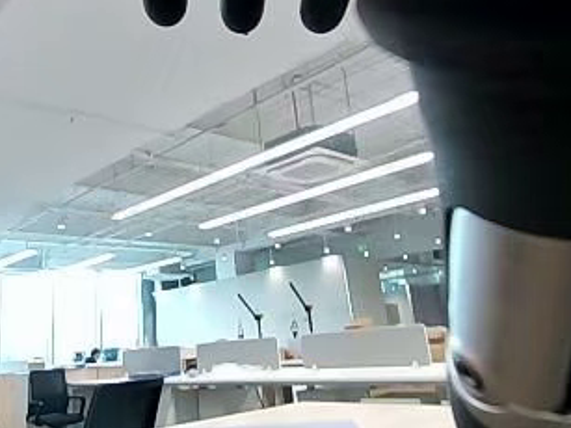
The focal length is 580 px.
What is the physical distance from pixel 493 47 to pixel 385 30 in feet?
0.038

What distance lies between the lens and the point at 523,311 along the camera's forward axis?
7.7cm

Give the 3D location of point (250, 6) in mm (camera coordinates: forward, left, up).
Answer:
(189, 12, 69)

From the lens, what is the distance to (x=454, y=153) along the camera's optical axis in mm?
70

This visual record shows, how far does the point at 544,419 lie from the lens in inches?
3.27

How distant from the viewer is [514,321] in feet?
0.256

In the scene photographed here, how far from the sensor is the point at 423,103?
0.070 meters

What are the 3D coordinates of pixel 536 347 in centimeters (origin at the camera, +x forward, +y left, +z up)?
(7.9, -3.0, -1.6)

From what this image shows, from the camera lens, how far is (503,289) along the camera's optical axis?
0.076 metres

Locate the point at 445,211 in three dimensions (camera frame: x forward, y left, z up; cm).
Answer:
(7.8, -2.0, 0.1)

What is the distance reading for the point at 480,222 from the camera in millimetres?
73

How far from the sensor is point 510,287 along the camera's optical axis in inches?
2.98

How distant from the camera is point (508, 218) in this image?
0.070m
